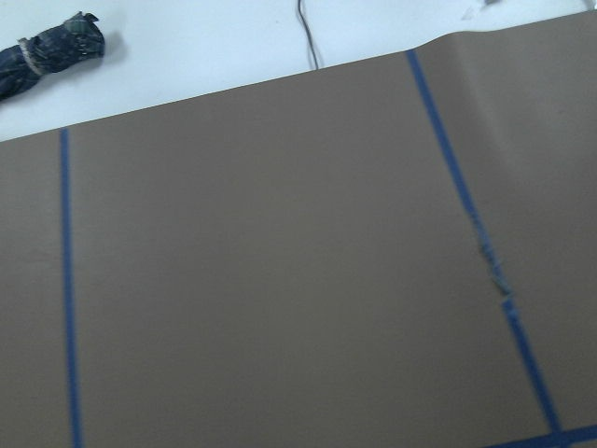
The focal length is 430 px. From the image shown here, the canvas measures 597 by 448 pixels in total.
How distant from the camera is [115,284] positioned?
42.4cm

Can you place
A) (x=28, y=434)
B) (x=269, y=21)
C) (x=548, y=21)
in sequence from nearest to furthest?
(x=28, y=434), (x=548, y=21), (x=269, y=21)

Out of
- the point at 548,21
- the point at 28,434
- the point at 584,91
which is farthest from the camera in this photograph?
the point at 548,21

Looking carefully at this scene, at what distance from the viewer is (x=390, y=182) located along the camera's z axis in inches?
16.66

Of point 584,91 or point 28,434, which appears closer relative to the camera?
point 28,434

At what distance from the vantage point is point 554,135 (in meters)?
0.418

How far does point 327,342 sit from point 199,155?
0.765ft

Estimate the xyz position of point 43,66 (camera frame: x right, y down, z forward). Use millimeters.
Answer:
(-329, -206, 557)

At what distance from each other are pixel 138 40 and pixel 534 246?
531 mm

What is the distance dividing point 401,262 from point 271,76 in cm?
28.2

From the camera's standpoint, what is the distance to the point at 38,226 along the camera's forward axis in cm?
45.5

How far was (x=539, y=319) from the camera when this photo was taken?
1.204 ft

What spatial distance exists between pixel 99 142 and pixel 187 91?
0.124 metres

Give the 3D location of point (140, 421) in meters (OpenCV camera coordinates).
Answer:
(-0.140, 0.171, 0.381)

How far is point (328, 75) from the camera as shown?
0.472 metres

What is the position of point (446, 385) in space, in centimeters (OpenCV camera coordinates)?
(12.2, 13.2, 35.9)

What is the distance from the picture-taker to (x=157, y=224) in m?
0.439

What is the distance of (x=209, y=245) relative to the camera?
0.425 m

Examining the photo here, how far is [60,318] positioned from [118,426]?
119mm

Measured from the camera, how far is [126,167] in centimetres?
46.5

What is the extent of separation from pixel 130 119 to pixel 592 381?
509 mm

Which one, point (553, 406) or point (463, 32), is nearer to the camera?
point (553, 406)

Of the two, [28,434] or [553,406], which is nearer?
[553,406]
